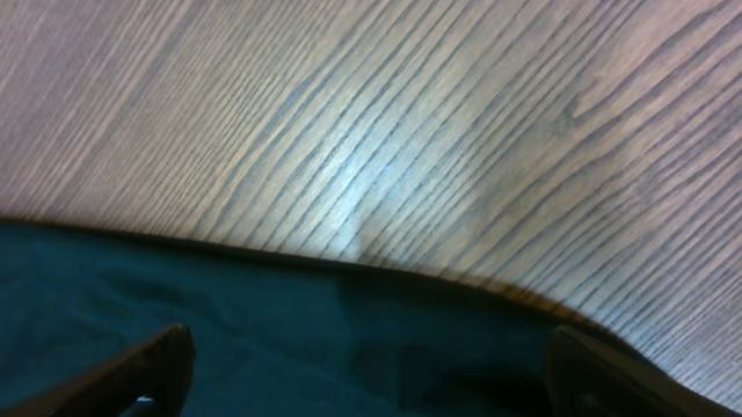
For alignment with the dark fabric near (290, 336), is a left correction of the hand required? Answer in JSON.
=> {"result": true}
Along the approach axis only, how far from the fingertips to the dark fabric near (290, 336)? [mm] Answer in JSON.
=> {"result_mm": 101}
